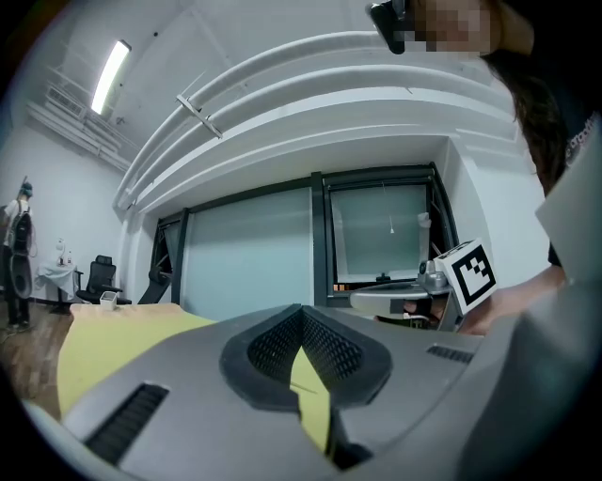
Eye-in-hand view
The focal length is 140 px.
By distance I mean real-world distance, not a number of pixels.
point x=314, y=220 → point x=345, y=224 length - 32.0 centimeters.
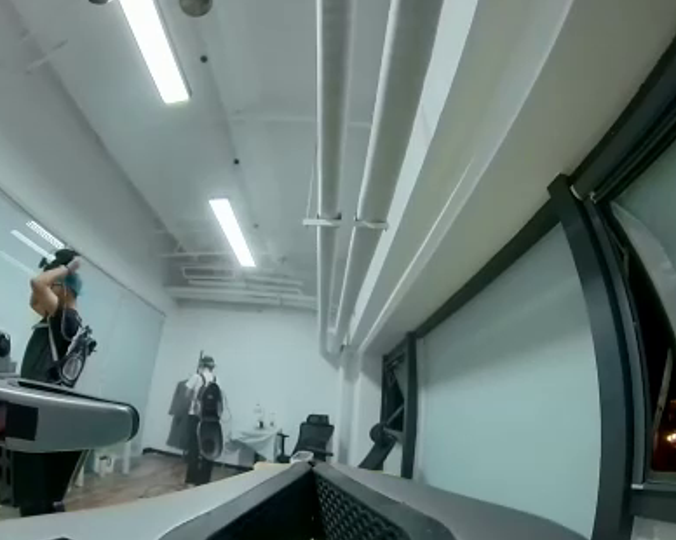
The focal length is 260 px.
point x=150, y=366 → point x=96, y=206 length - 234.0 centimeters.
